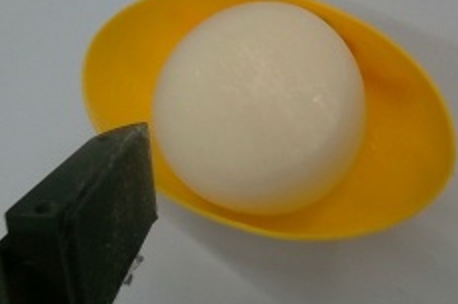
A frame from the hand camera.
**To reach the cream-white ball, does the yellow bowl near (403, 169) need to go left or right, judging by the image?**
Left

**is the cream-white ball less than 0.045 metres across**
No

